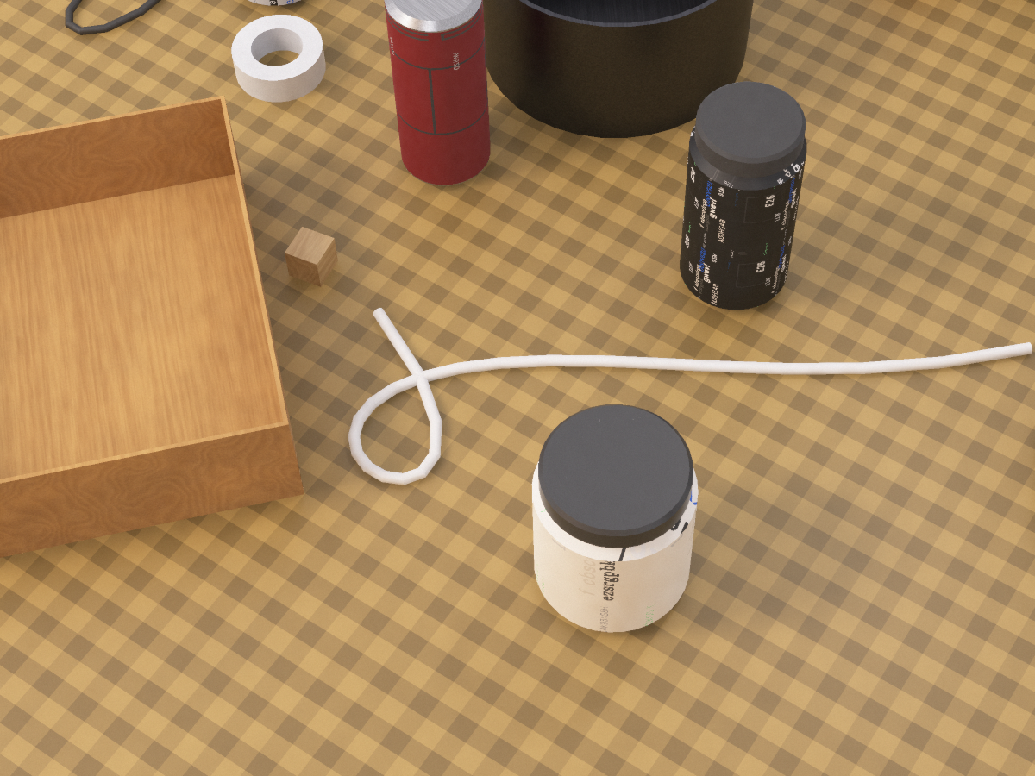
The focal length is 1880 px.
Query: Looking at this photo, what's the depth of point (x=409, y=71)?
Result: Maybe 102.7 cm.
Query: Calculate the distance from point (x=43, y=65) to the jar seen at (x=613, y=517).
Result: It's about 52.5 cm.
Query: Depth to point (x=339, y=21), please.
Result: That's 118.3 cm.
